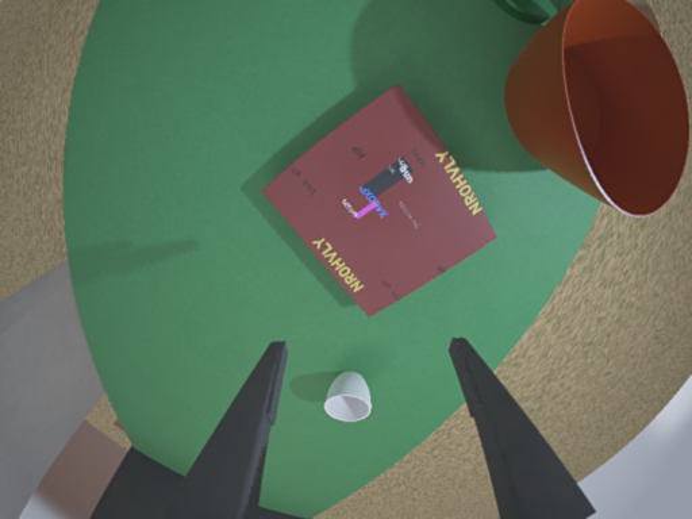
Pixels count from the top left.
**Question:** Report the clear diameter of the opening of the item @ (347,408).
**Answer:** 2.2 inches.

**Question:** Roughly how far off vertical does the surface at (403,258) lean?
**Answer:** 90°.

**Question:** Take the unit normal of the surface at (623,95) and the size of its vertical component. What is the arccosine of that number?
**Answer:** 79°.

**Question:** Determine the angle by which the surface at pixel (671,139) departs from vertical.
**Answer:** 4°.

